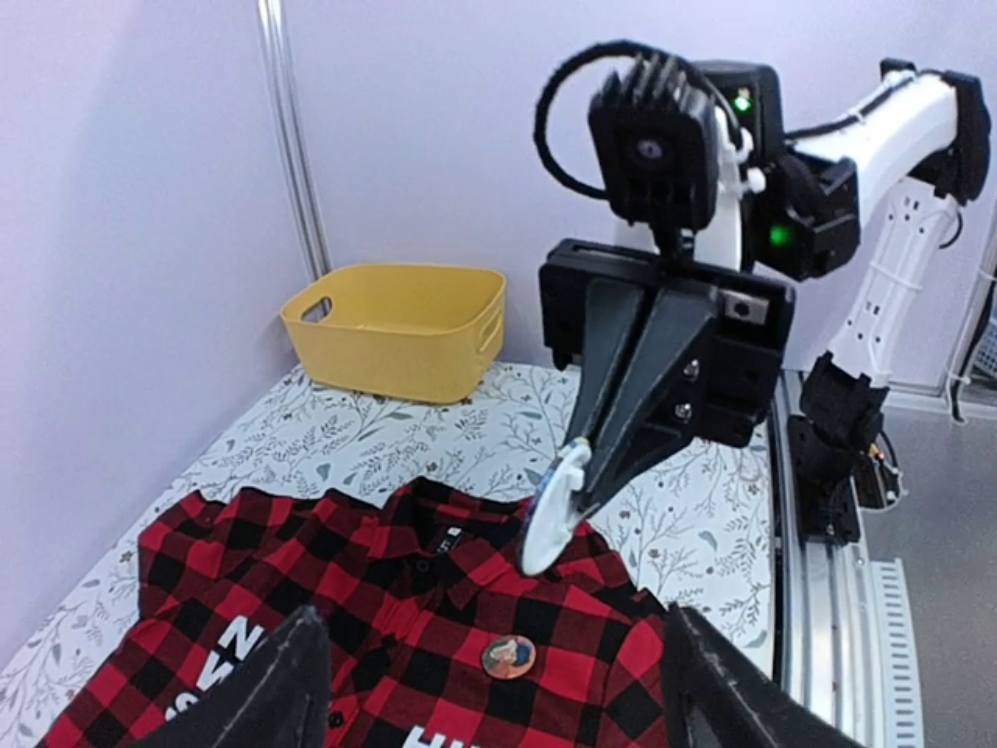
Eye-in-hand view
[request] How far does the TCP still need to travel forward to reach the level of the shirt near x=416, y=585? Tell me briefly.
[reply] Approximately 267 millimetres.
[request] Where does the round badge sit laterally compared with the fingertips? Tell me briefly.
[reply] From here, 12 millimetres to the right.
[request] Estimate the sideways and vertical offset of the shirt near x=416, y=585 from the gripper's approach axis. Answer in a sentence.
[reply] Shift 73 millimetres to the left and 293 millimetres down.
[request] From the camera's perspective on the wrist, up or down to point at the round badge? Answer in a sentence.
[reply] Move down in the image.
